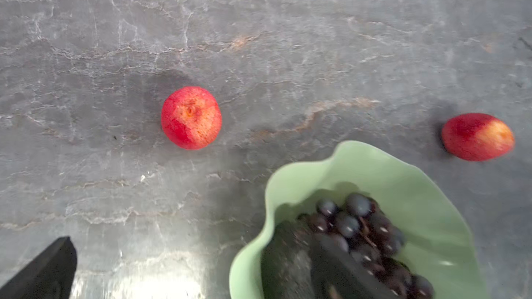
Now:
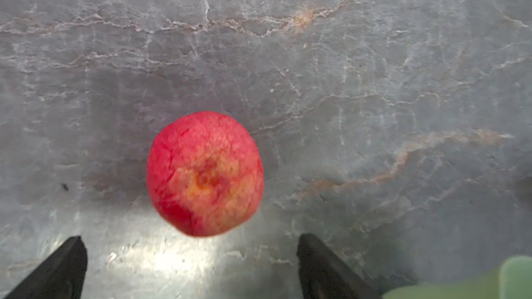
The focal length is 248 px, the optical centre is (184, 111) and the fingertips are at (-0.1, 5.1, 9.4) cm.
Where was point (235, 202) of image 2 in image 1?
[205, 120]
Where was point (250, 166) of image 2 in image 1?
[211, 103]
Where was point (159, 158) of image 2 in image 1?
[168, 104]
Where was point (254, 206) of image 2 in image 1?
[215, 125]
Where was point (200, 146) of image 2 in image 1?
[186, 95]
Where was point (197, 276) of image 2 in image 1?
[193, 189]
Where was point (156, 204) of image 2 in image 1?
[167, 128]
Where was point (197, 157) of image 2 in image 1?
[185, 100]
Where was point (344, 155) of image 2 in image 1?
[274, 115]
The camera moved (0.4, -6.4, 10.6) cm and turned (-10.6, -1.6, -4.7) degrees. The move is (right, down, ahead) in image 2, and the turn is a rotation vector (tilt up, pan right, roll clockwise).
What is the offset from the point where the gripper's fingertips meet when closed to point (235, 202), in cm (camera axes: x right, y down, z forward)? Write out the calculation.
Same point in image 1: (205, 120)
Lens distortion: small
Corrected for the turn = (205, 120) rotated by (10.6, 1.6, 4.7) degrees = (213, 76)
Disparity in y = 76 - 202 = -126 px
Pixels from centre = 76 - 111 = -35 px
Depth = (focal length * move down - pixels from centre * move ahead) / disparity = (248 * (-6.4) - (-35) * 10.6) / (-126) = (-1587.2 - (-371)) / (-126) = -1216.2 / (-126) = 9.7 cm
Right of the camera ≈ 2.0 cm
Down from the camera ≈ 3.3 cm
From the fingertips = (right, down, depth) - fingertips = (2.0, 3.3, 9.7) - (-0.1, 5.1, 9.4) = (2.1, -1.8, 0.3) cm
Would the fingertips close on that exact spot? maybe
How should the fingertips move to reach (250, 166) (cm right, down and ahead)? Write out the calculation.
Same point in image 1: (211, 103)
Lens distortion: small
Corrected for the turn = (211, 103) rotated by (10.6, 1.6, 4.7) degrees = (221, 59)
Disparity in y = 59 - 166 = -107 px
Pixels from centre = 59 - 111 = -52 px
Depth = (focal length * move down - pixels from centre * move ahead) / disparity = (248 * (-6.4) - (-52) * 10.6) / (-107) = (-1587.2 - (-551.2)) / (-107) = -1036 / (-107) = 9.7 cm
Right of the camera ≈ 2.6 cm
Down from the camera ≈ 2.0 cm
From the fingertips = (right, down, depth) - fingertips = (2.6, 2.0, 9.7) - (-0.1, 5.1, 9.4) = (2.7, -3.1, 0.3) cm
Would the fingertips close on that exact spot? no
